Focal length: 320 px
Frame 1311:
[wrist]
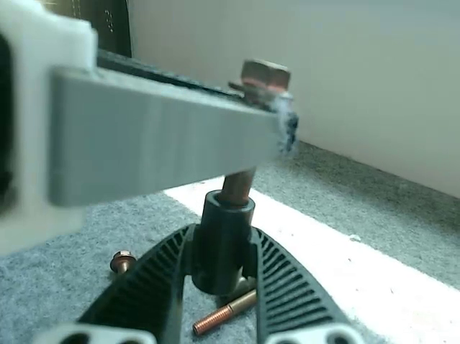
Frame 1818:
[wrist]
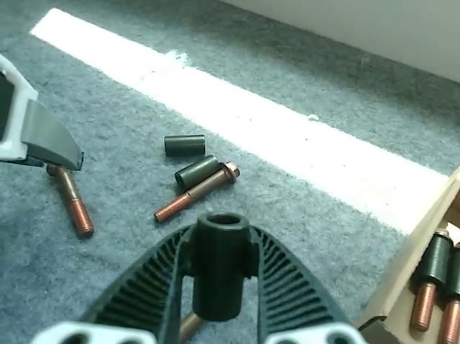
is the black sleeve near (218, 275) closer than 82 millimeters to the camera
no

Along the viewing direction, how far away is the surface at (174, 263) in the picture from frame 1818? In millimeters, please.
103 millimeters

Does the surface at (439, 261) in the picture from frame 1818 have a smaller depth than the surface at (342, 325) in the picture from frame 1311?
no

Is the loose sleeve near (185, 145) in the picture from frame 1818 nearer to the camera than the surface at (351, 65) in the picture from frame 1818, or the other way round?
the loose sleeve near (185, 145) in the picture from frame 1818

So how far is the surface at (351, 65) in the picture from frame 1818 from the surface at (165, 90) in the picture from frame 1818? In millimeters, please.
232 millimeters

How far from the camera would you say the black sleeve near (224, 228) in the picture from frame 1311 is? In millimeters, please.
113 millimeters

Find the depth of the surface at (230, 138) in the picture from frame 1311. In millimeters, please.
78 millimeters

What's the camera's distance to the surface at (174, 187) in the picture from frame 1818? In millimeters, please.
264 millimeters

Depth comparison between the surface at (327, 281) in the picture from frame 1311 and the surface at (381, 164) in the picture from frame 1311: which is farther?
the surface at (381, 164) in the picture from frame 1311

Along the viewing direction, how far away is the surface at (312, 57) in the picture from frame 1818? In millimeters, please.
408 millimeters

